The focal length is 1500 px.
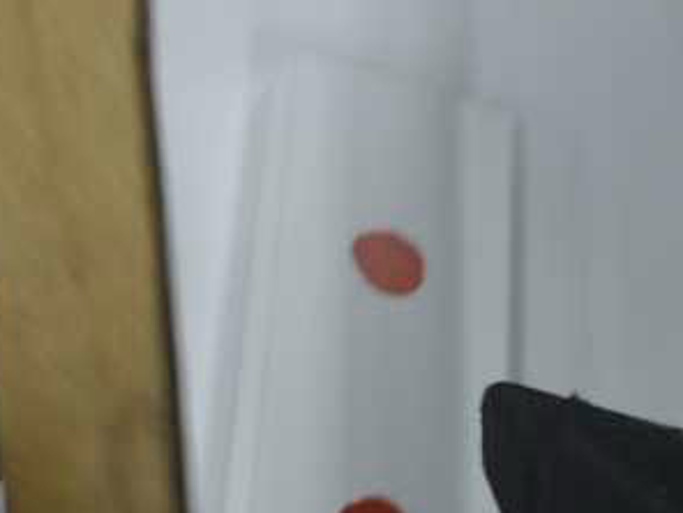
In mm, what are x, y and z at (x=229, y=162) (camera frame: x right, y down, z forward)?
(-26, -21, 345)

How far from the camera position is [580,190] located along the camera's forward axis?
0.384 meters

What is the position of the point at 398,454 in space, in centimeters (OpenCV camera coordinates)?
(1.2, 4.0, 30.5)

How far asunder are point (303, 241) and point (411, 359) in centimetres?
3.4

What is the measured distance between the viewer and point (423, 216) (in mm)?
335

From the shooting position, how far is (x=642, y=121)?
40.3 centimetres

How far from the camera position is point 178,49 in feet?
1.166

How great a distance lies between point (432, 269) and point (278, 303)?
3.9 cm

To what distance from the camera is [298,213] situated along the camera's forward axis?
12.70 inches

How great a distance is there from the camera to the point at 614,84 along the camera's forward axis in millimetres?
405

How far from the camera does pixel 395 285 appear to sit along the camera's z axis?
0.321 metres

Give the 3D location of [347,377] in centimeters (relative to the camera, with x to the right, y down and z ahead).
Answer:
(0.1, 2.5, 30.8)

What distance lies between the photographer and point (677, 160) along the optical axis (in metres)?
0.401

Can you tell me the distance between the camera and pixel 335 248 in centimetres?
32.1

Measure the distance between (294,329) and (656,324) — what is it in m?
0.109

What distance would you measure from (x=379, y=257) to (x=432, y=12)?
0.094 m

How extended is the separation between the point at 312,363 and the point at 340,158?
5.1 cm
